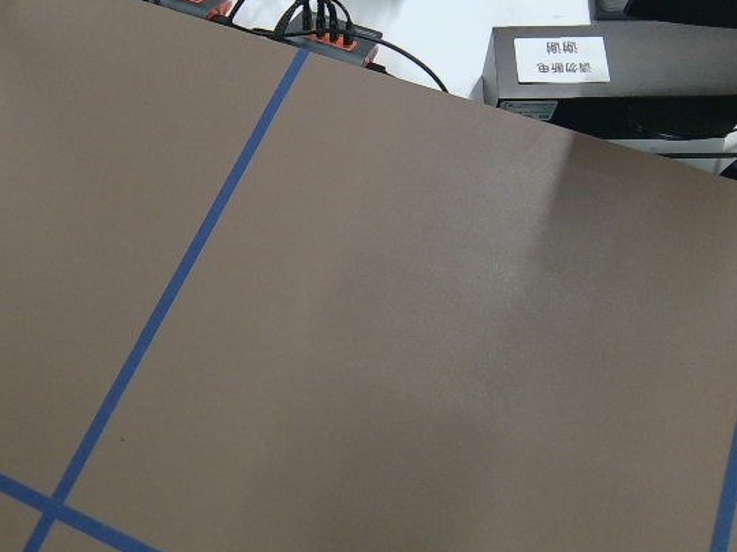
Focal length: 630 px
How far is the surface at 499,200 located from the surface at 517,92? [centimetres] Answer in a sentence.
It comes to 13.1 cm.
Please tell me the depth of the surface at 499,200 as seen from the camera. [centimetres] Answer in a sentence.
I'd estimate 48.1 cm.
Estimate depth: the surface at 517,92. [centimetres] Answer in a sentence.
Its depth is about 55.5 cm.
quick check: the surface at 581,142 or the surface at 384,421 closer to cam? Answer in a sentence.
It's the surface at 384,421.
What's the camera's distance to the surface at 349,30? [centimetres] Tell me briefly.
Approximately 61.3 cm.
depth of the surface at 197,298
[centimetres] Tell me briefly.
Close to 46.0 cm.
